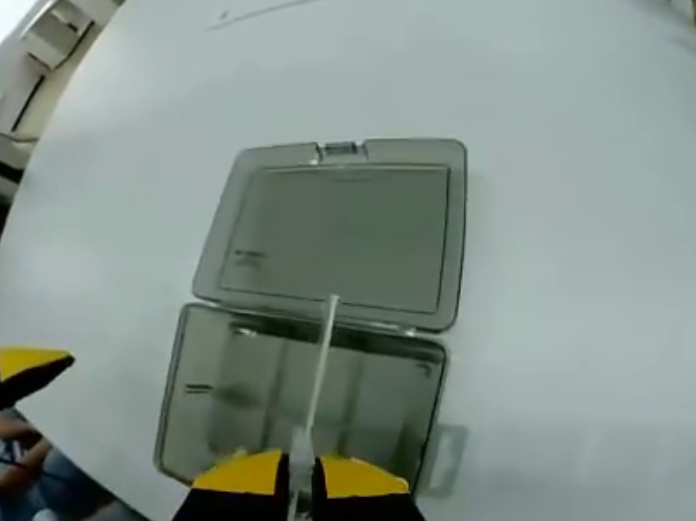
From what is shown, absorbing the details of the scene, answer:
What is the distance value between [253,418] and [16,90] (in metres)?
5.105

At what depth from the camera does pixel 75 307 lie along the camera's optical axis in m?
0.318

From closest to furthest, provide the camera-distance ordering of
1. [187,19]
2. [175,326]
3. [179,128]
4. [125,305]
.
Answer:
[175,326]
[125,305]
[179,128]
[187,19]

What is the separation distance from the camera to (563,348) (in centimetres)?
18.0

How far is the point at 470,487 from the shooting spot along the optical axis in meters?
0.171

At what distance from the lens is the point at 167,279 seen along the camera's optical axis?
282 mm

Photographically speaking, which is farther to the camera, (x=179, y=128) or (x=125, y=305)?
(x=179, y=128)

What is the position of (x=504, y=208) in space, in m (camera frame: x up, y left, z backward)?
(0.034, -0.100, -0.216)

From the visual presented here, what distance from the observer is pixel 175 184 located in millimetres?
315

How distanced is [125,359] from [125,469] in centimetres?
10.3

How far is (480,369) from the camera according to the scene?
0.192m

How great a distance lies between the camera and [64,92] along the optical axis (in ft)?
1.844

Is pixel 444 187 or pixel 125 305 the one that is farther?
pixel 125 305

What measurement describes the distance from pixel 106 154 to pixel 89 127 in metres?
0.124

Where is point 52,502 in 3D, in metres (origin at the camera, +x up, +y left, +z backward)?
(-0.591, 0.711, -0.527)

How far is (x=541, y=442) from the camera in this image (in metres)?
0.167

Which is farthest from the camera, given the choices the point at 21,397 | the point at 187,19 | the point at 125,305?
the point at 187,19

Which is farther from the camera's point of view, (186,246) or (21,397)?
(186,246)

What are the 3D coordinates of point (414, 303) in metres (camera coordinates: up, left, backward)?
(-0.022, -0.035, -0.187)

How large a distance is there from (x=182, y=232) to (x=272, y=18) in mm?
282

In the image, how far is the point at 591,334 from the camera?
0.580ft

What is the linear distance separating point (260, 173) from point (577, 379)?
244 millimetres

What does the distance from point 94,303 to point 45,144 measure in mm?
463
